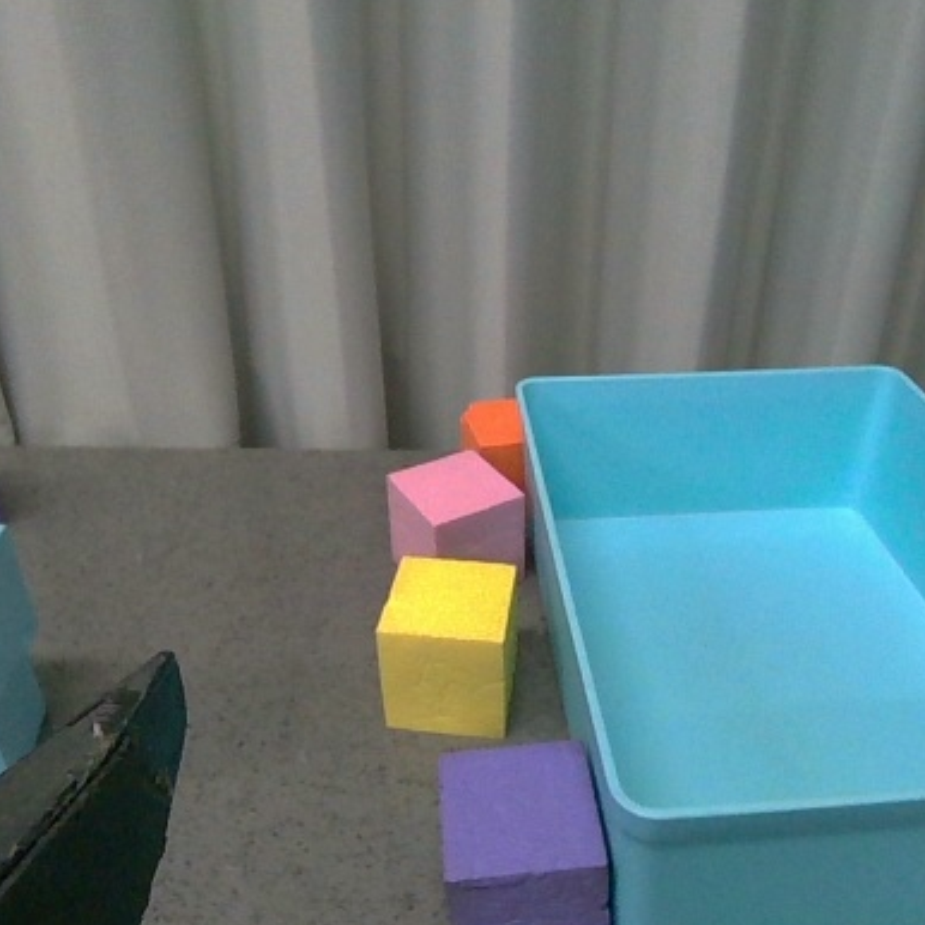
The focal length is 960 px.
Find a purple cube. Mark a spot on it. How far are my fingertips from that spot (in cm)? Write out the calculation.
Where the fingertips would meet: pixel (553, 679), depth ≈ 10.0 cm
Purple cube: pixel (528, 866), depth ≈ 33.3 cm
Ahead = object depth − fingertip depth = 33.3 − 10.0 = 23.3 cm
Right of the fingertips ≈ 1.0 cm
Down from the fingertips ≈ 11.8 cm
Total distance = √(ahead² + right² + down²) = √(23.3² + 1.0² + 11.8²) = 26.1 cm
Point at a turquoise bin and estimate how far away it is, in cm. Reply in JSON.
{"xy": [782, 559], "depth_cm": 59.0}
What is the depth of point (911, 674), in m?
0.500
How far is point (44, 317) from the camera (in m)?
0.679
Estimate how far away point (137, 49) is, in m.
0.581
